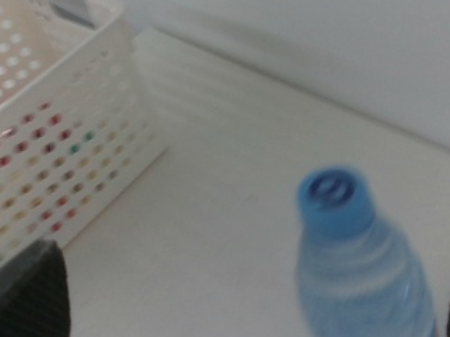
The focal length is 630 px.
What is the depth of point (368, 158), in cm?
52.0
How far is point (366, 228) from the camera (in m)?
0.28
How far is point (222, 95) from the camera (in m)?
0.64
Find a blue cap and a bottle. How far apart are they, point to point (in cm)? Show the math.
Blue cap: at (331, 196), depth ≈ 28.1 cm
Bottle: at (365, 302), depth ≈ 27.3 cm
Offset across the image ≈ 4.7 cm
Depth offset = 28.1 - 27.3 = 0.8 cm
Straight-line distance = √(offset across the image² + depth offset²) = √(4.7² + 0.8²) = 4.8 cm
